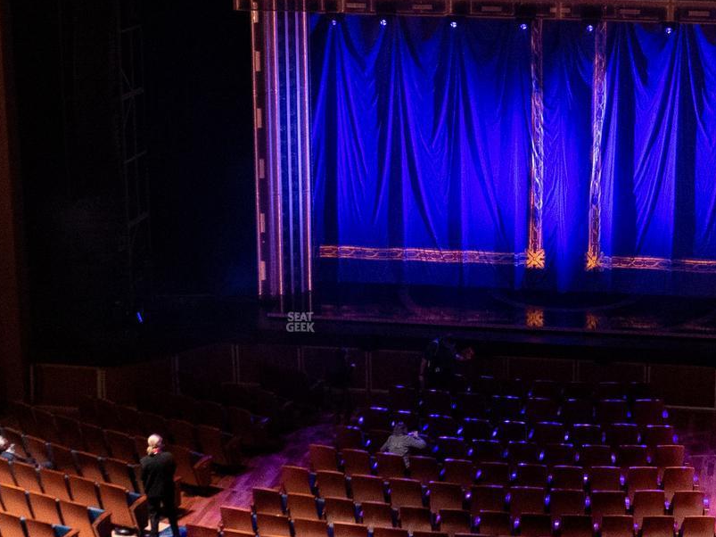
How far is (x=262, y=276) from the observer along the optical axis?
19577mm

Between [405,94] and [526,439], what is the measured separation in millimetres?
5636

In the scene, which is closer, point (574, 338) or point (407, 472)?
point (407, 472)

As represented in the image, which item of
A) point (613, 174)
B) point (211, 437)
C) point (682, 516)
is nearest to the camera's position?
point (682, 516)

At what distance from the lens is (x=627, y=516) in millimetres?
12849

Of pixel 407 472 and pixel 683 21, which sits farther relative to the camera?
pixel 683 21

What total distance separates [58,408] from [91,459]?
10.8 ft

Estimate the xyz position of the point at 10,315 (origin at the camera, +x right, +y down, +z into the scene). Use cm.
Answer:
(-389, 52, 1818)

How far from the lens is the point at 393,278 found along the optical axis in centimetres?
1992

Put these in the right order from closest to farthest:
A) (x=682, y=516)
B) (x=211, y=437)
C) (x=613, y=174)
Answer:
1. (x=682, y=516)
2. (x=211, y=437)
3. (x=613, y=174)

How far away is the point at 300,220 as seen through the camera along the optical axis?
64.2 ft

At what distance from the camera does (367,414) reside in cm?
1662

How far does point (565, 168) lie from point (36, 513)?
8.28m

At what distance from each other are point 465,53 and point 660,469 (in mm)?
7110

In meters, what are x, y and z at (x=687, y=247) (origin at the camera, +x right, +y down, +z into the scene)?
(4.06, -0.26, 19.03)

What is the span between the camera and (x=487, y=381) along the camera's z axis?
17.3m

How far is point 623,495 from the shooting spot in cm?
1340

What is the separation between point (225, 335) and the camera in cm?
1873

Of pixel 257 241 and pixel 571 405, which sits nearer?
pixel 571 405

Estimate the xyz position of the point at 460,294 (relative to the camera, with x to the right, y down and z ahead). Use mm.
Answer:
(1283, 327, 19525)

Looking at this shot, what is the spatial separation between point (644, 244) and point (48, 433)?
7.51 meters

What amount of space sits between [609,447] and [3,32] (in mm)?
8017

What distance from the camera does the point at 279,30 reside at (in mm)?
19063
